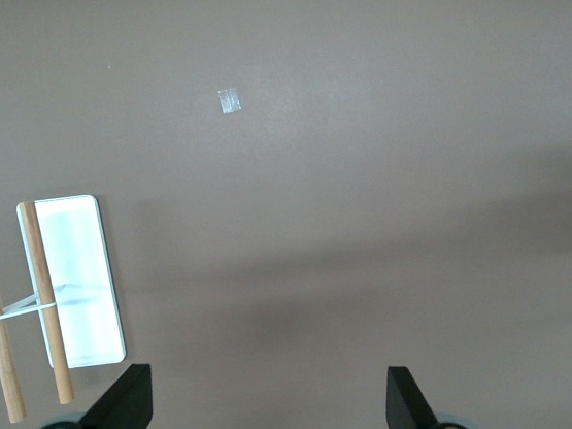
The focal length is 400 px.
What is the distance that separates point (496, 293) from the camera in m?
0.554

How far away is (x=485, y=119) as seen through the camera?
0.529m

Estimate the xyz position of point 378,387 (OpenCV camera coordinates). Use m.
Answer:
(0.135, 0.252, 0.572)

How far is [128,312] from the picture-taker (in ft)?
1.851

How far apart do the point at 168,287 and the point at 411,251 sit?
1.124 feet

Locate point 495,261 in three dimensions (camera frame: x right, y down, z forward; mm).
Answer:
(294, 66, 550)

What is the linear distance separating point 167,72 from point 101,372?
43.1 cm

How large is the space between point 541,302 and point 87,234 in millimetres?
644

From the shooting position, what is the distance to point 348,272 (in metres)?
0.554

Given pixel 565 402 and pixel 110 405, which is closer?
pixel 110 405

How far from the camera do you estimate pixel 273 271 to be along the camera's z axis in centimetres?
55.5

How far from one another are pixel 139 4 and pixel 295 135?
26.0 cm

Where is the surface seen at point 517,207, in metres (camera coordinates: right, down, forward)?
(0.321, -0.009, 0.541)

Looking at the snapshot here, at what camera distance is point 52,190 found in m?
0.547

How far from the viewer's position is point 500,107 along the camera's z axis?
0.527 m

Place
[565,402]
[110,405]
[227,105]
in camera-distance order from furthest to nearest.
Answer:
[565,402] → [227,105] → [110,405]

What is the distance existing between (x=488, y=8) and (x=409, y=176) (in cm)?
23.8

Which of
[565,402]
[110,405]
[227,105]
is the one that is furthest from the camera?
[565,402]

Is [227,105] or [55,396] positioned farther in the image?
[55,396]

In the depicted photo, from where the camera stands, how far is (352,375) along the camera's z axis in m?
0.570

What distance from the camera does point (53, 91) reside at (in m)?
0.533

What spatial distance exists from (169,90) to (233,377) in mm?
409

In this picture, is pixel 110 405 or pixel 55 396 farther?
pixel 55 396
